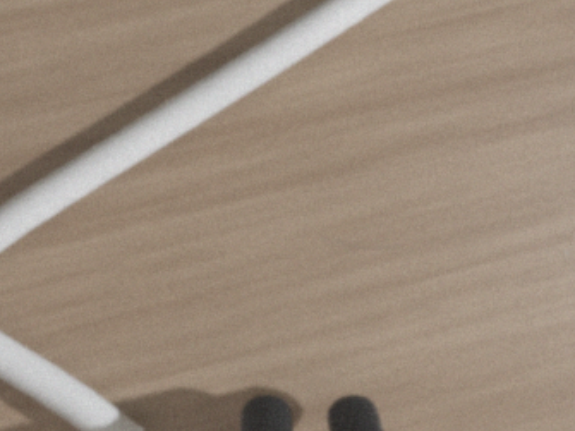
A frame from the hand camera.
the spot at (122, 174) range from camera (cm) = 12.8
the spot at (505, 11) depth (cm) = 13.7
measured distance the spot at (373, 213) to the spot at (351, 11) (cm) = 4.1
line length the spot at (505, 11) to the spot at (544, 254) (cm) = 5.2
